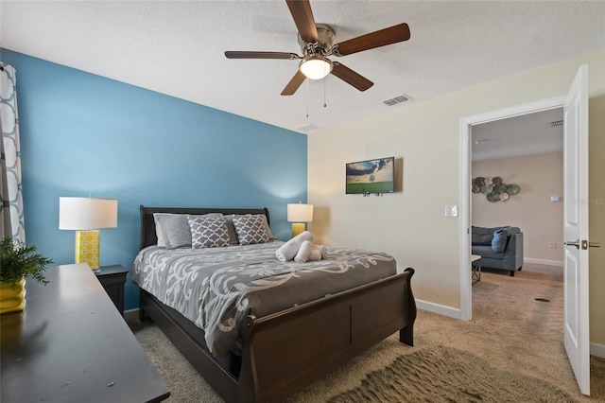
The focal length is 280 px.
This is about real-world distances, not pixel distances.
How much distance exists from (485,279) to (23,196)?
628 cm

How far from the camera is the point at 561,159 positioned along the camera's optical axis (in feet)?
20.0

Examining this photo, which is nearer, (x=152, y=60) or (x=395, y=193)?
(x=152, y=60)

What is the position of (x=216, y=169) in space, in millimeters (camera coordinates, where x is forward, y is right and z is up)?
(3807, -1181, 432)

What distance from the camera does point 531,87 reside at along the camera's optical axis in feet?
8.82

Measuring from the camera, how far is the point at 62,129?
8.82ft

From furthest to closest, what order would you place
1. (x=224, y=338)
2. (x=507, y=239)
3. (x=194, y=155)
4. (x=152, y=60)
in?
(x=507, y=239) > (x=194, y=155) > (x=152, y=60) > (x=224, y=338)

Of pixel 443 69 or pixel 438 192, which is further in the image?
pixel 438 192

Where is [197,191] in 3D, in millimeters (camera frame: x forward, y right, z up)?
(3627, -1371, 129)

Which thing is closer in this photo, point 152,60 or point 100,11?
point 100,11

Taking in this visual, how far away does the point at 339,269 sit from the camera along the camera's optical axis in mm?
2031

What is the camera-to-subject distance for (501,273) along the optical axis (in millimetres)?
5281

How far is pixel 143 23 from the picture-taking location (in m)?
2.08

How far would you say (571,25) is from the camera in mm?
2039

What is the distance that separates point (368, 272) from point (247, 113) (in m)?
2.82

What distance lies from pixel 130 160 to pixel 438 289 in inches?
150

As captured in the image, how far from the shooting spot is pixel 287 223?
15.5ft

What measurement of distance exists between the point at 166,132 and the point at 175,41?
4.36 ft

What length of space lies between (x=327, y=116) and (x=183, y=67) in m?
2.03

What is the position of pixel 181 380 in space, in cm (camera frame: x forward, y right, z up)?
(194, -84, -125)

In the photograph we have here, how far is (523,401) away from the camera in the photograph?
1.73 metres

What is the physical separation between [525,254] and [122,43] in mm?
8333

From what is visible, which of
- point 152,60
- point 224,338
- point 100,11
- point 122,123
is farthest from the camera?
point 122,123
